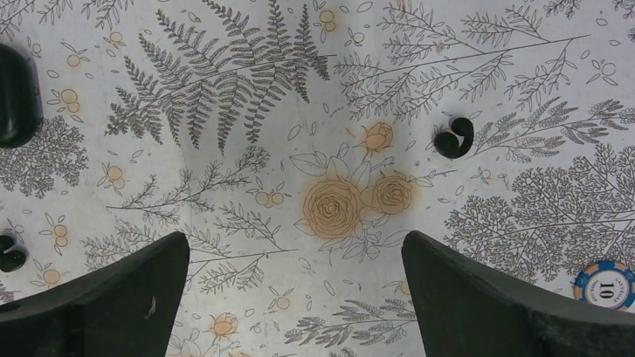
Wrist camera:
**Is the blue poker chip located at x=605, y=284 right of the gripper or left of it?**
The blue poker chip located at x=605, y=284 lies to the gripper's right.

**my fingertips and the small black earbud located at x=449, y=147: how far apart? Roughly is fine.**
Right now, the small black earbud located at x=449, y=147 is 14 cm from the gripper tips.

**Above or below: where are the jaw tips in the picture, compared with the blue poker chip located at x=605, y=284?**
In the picture, the jaw tips are above the blue poker chip located at x=605, y=284.

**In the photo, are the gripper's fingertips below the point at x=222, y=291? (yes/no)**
No.

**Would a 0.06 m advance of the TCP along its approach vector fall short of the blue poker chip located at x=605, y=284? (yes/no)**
No

